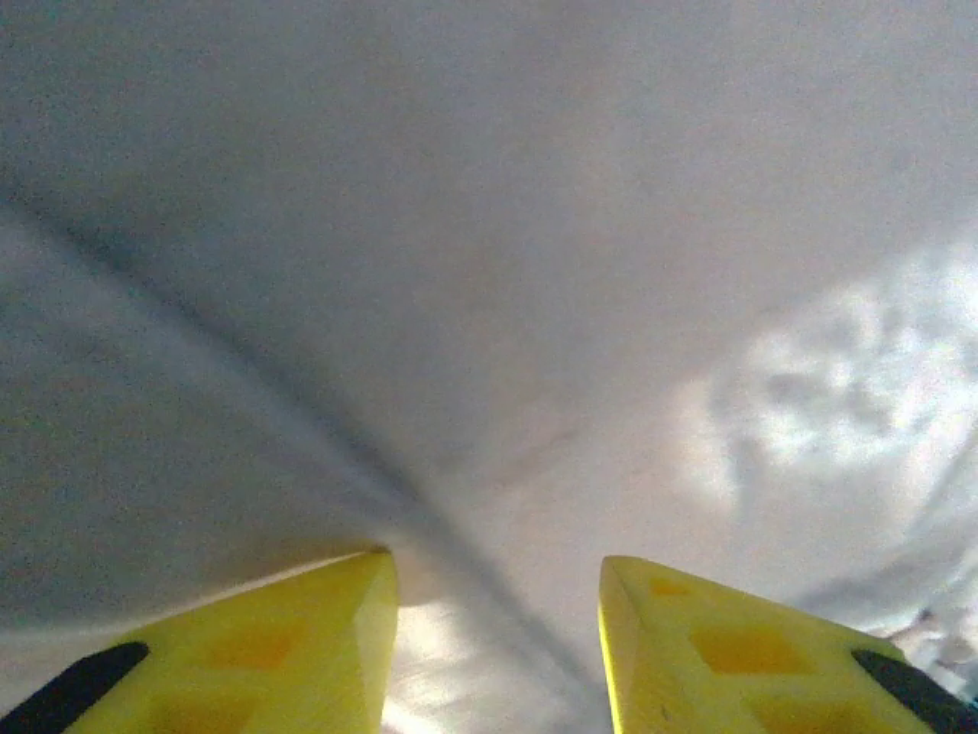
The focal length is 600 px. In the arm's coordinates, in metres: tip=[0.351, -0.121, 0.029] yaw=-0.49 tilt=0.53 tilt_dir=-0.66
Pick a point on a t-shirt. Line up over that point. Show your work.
T-shirt: pixel (505, 230)
Where the gripper would land: (448, 512)
Gap right in the picture ≈ 0.011 m
Gap up in the picture ≈ 0.050 m
Picture right, in the arm's axes = (cos(yaw), sin(yaw)) = (cos(-0.49), sin(-0.49)) = (0.882, -0.471)
Picture up, in the arm's axes = (-sin(yaw), cos(yaw)) = (0.471, 0.882)
Move = gap right × picture right + gap up × picture up = 0.011 × (0.882, -0.471) + 0.050 × (0.471, 0.882) = (0.033, 0.039) m
New position = tip + move = (0.351, -0.121) + (0.033, 0.039) = (0.384, -0.082) m
Distance to move = √(0.033² + 0.039²) = 0.051 m
Lined up to begin with (within 0.02 m)? 0.051 ≥ 0.02, so no
